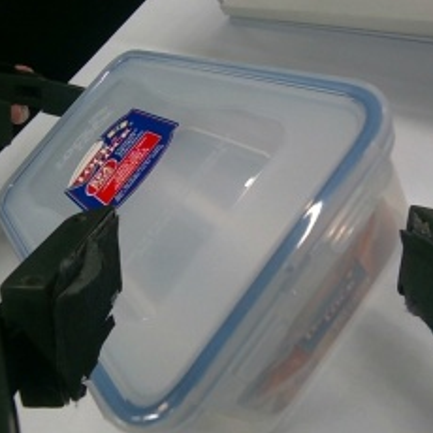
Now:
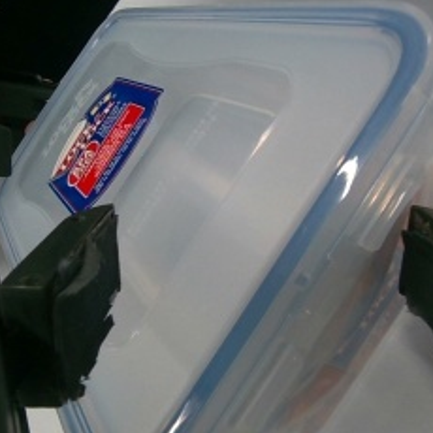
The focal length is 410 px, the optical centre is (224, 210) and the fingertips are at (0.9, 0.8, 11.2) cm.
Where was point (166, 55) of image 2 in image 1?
[178, 96]
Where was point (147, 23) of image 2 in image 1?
[158, 66]
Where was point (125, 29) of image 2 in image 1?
[136, 67]
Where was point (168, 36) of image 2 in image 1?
[181, 80]
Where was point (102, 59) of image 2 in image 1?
[116, 91]
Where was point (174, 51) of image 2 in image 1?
[186, 94]
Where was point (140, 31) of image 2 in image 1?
[151, 71]
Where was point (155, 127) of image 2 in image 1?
[171, 154]
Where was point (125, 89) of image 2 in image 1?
[141, 119]
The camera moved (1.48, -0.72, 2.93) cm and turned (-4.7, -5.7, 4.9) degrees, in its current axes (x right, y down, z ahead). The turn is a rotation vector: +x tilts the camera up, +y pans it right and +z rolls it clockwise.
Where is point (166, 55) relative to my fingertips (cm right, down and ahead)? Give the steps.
Same point in image 1: (178, 96)
Lens distortion: small
Without the rotation = (178, 96) rotated by (4.7, 5.7, -4.9) degrees = (207, 63)
Parallax in x = 207 - 166 = 41 px
Pixels from centre = 207 - 224 = -17 px
Depth = (focal length * move right - pixels from centre * move ahead) / parallax = (410 * 1.48 - (-17) * 2.93) / 41 = (606.8 - (-49.81)) / 41 = 656.61 / 41 = 16.0 cm
Right of the camera = (x - centre x) * depth / focal length = (166 - 224) * 16.0 / 410 = -2.3 cm
Down from the camera = (y - centre y) * depth / focal length = (55 - 210) * 16.0 / 410 = -6.0 cm
Offset = (right, down, depth) - fingertips = (-2.3, -6.0, 16.0) - (0.9, 0.8, 11.2) = (-3.2, -6.8, 4.8) cm
Between the fingers? no
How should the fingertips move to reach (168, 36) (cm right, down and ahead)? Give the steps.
Same point in image 1: (181, 80)
Lens distortion: small
Without the rotation = (181, 80) rotated by (4.7, 5.7, -4.9) degrees = (209, 46)
Parallax in x = 209 - 168 = 41 px
Pixels from centre = 209 - 224 = -15 px
Depth = (focal length * move right - pixels from centre * move ahead) / parallax = (410 * 1.48 - (-15) * 2.93) / 41 = (606.8 - (-43.95)) / 41 = 650.75 / 41 = 15.9 cm
Right of the camera = (x - centre x) * depth / focal length = (168 - 224) * 15.9 / 410 = -2.2 cm
Down from the camera = (y - centre y) * depth / focal length = (36 - 210) * 15.9 / 410 = -6.7 cm
Offset = (right, down, depth) - fingertips = (-2.2, -6.7, 15.9) - (0.9, 0.8, 11.2) = (-3.1, -7.5, 4.7) cm
Between the fingers? no
